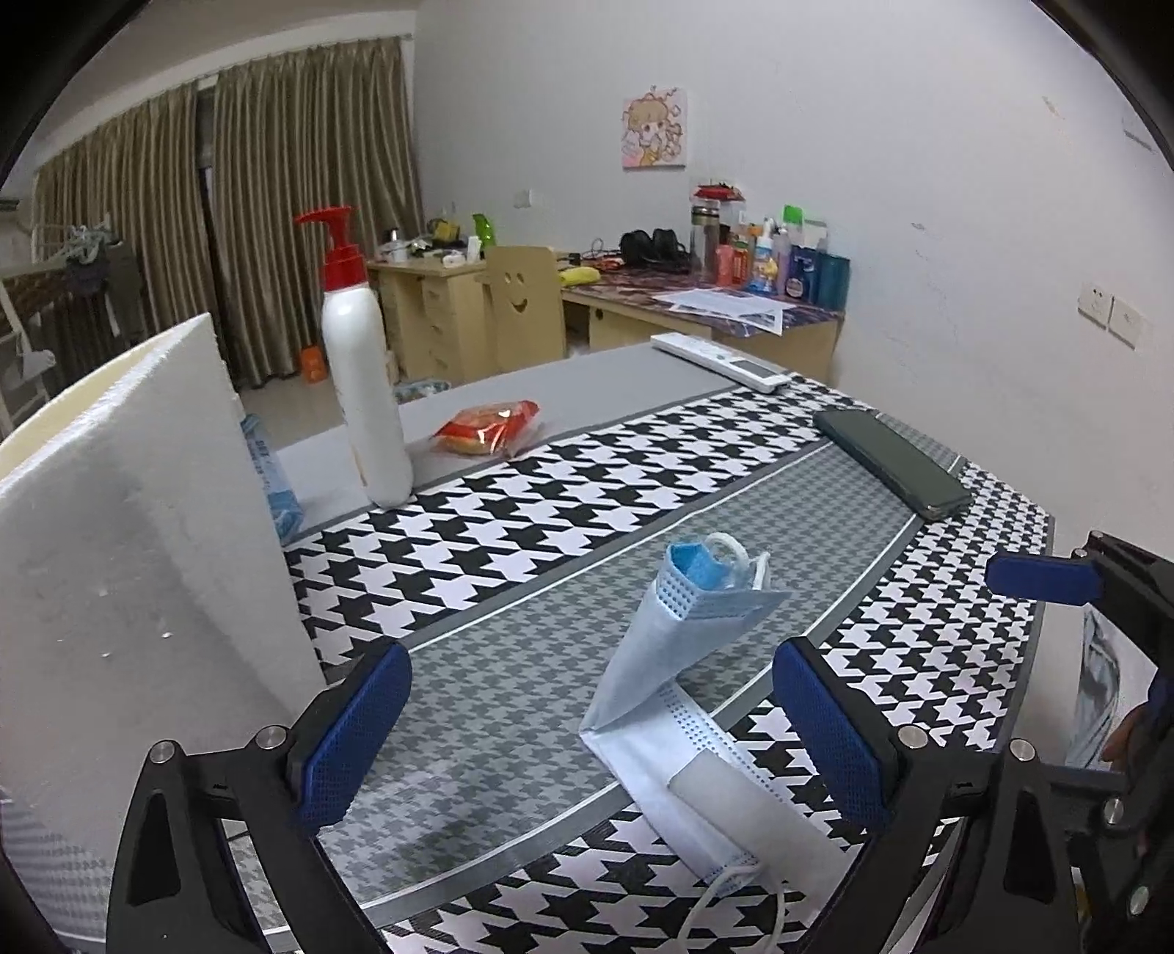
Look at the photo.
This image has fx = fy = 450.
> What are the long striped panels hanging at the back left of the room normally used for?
Covering a window or doorway
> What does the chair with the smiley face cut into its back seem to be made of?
It seems to be made of light-coloured wood.
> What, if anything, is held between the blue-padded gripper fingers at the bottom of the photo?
Nothing; the gripper is open
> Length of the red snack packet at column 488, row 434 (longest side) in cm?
7.6 cm.
